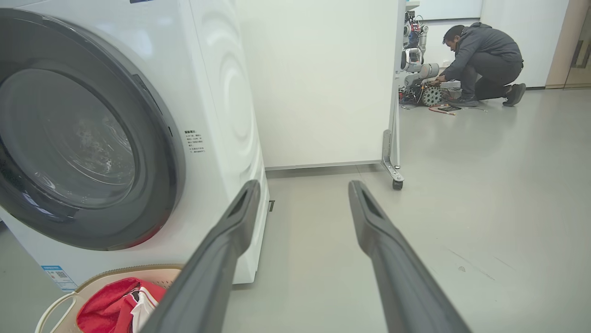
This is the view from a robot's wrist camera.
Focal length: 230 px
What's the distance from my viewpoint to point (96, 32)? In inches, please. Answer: 14.0
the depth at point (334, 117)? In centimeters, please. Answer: 102.3
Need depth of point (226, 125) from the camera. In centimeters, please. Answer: 52.5
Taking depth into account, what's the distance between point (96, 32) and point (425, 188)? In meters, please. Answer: 1.159
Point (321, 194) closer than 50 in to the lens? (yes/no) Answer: Yes.
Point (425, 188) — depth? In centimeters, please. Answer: 100.8
